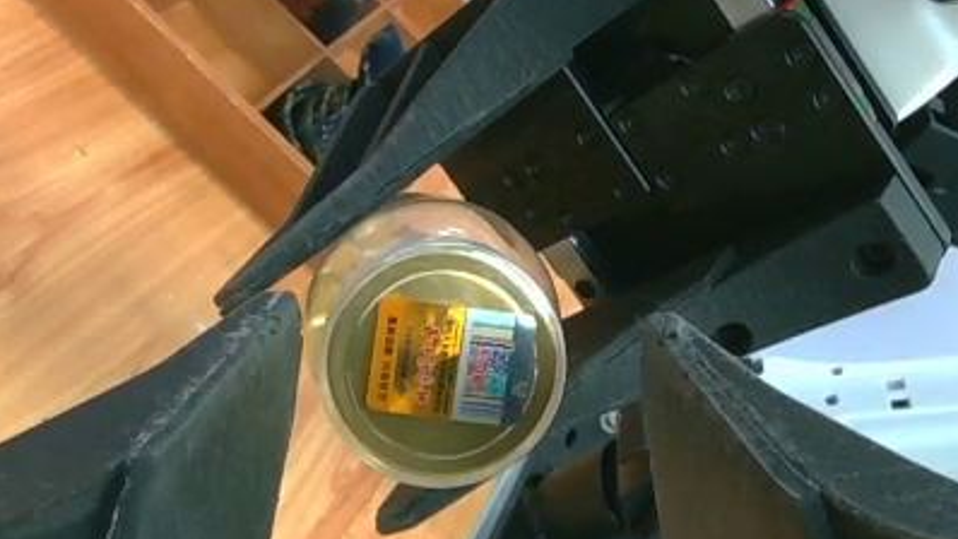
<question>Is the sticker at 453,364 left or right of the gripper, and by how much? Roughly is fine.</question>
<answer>Left 2 mm</answer>
